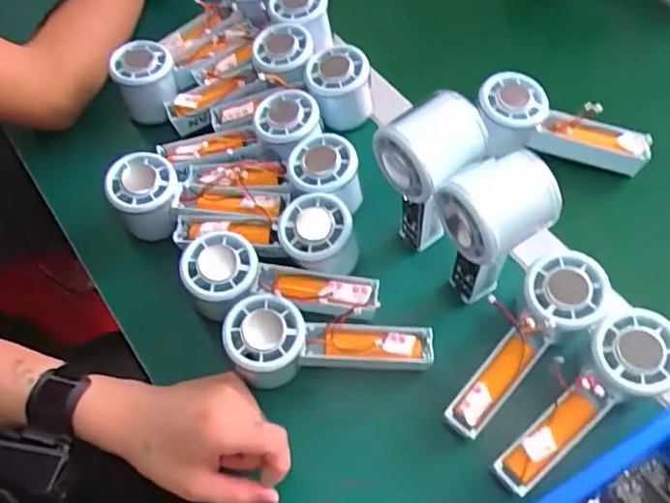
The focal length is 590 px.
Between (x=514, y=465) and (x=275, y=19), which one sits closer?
(x=514, y=465)

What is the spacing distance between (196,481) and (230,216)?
21.3 centimetres

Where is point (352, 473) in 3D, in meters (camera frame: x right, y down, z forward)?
(0.013, 0.166, 0.443)

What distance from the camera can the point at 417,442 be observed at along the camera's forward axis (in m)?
0.44

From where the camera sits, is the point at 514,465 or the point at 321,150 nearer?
the point at 514,465

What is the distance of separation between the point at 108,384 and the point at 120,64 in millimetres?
295

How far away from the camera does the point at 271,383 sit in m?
0.45

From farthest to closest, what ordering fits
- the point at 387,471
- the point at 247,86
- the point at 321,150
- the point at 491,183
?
the point at 247,86, the point at 321,150, the point at 387,471, the point at 491,183

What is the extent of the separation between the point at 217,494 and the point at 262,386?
8.7cm

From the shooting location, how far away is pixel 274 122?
51.4 centimetres

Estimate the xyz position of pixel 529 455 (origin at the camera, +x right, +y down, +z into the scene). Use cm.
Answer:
(12.9, 13.6, 39.5)

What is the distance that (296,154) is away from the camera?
49.4 cm

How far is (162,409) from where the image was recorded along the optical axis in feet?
1.34

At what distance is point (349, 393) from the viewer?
45.9cm

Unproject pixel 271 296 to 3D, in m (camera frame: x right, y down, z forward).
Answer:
(-0.046, 0.033, 0.434)

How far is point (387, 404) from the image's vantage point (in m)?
0.46

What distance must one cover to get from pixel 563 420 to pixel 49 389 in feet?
1.17

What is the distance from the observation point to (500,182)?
0.37 metres

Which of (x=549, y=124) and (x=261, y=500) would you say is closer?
(x=261, y=500)

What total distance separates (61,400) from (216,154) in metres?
0.24

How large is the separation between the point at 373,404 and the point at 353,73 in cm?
28.8

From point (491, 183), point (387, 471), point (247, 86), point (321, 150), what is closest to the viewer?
point (491, 183)

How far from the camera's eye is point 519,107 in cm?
50.6
